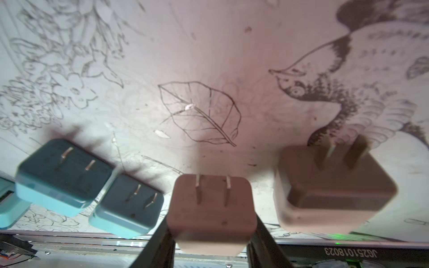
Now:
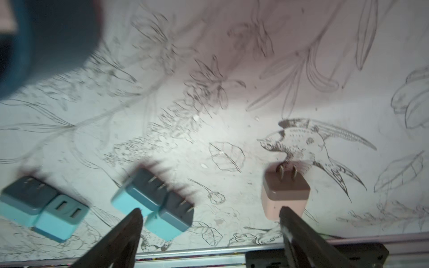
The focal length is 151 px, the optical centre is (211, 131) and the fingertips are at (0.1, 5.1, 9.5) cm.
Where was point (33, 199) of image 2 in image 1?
out of view
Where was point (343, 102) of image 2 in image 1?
out of view
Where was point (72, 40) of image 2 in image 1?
out of view
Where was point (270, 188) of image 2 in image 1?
[291, 179]
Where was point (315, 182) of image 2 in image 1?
[390, 166]
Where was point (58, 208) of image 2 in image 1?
out of view
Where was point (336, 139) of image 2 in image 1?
out of view
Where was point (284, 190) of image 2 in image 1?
[328, 188]
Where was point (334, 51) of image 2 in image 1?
out of view
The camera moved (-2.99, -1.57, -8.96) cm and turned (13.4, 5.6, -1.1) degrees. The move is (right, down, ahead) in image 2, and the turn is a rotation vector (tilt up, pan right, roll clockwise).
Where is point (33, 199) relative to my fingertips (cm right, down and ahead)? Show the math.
Same point in image 1: out of view, so can't triangulate
Estimated depth ≈ 17.3 cm
Right of the camera ≈ -20.5 cm
Down from the camera ≈ 7.3 cm
Offset = (right, down, depth) - fingertips = (-20.5, 7.3, 17.3) - (0.1, 5.1, 9.5) = (-20.6, 2.2, 7.8) cm
Would the fingertips close on that exact spot? no
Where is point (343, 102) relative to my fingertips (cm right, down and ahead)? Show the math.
Same point in image 1: out of view, so can't triangulate
Estimated depth ≈ 14.1 cm
Right of the camera ≈ 12.4 cm
Down from the camera ≈ -2.5 cm
Offset = (right, down, depth) - fingertips = (12.4, -2.5, 14.1) - (0.1, 5.1, 9.5) = (12.3, -7.6, 4.6) cm
Would the fingertips close on that exact spot? no
